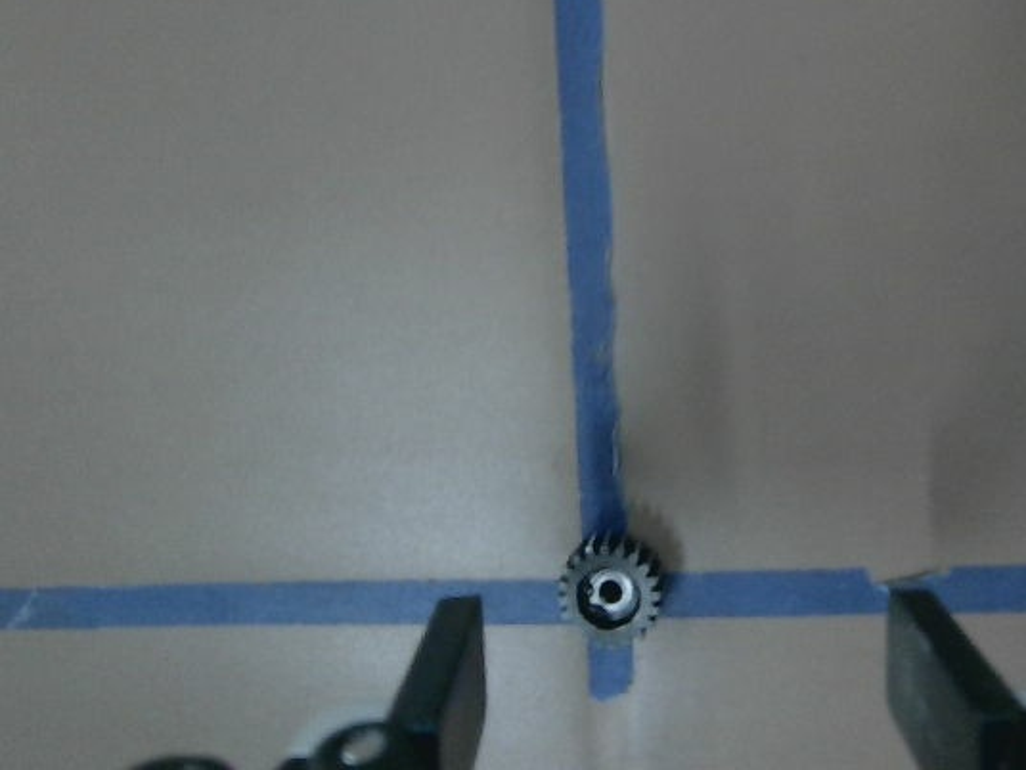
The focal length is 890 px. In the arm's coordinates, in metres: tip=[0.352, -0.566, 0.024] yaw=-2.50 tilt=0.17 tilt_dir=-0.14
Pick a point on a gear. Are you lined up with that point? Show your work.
Gear: pixel (609, 588)
Where the gripper would land: (689, 582)
Error right in the image ≈ -0.016 m
Error up in the image ≈ 0.001 m
Image right, in the arm's axes = (cos(yaw), sin(yaw)) = (cos(-2.50), sin(-2.50)) = (-0.801, -0.598)
Image up, in the arm's axes = (-sin(yaw), cos(yaw)) = (0.598, -0.801)
Move = error right × image right + error up × image up = -0.016 × (-0.801, -0.598) + 0.001 × (0.598, -0.801) = (0.013, 0.009) m
Target = tip + move = (0.352, -0.566) + (0.013, 0.009) = (0.365, -0.557) m
Distance to move = √(0.013² + 0.009²) = 0.016 m
Lined up (within 0.02 m)? 0.016 < 0.02, so yes
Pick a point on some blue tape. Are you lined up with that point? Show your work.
Blue tape: pixel (598, 301)
Where the gripper would land: (689, 582)
Error right in the image ≈ -0.017 m
Error up in the image ≈ 0.060 m
Image right, in the arm's axes = (cos(yaw), sin(yaw)) = (cos(-2.50), sin(-2.50)) = (-0.801, -0.598)
Image up, in the arm's axes = (-sin(yaw), cos(yaw)) = (0.598, -0.801)
Move = error right × image right + error up × image up = -0.017 × (-0.801, -0.598) + 0.060 × (0.598, -0.801) = (0.049, -0.038) m
Target = tip + move = (0.352, -0.566) + (0.049, -0.038) = (0.401, -0.604) m
Distance to move = √(0.049² + (-0.038)²) = 0.062 m
Lined up (within 0.02 m)? 0.062 ≥ 0.02, so no
